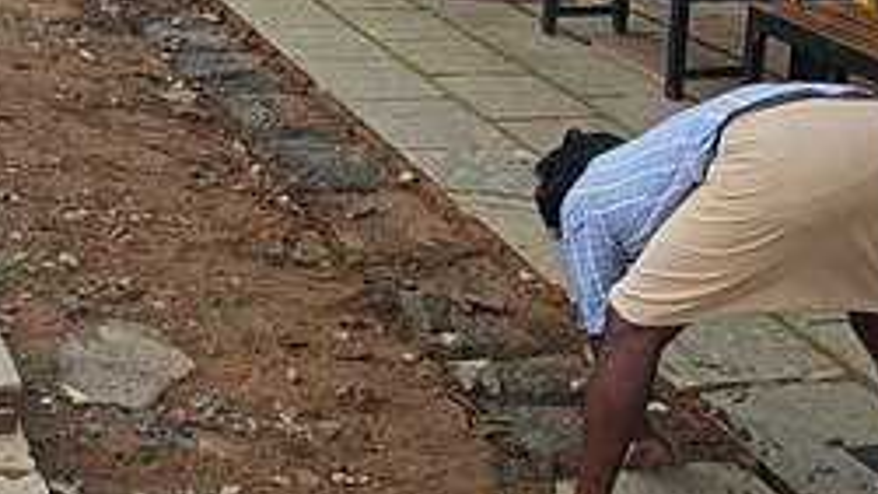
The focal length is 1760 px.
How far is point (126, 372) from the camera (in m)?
3.922
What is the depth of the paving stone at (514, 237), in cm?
500.4
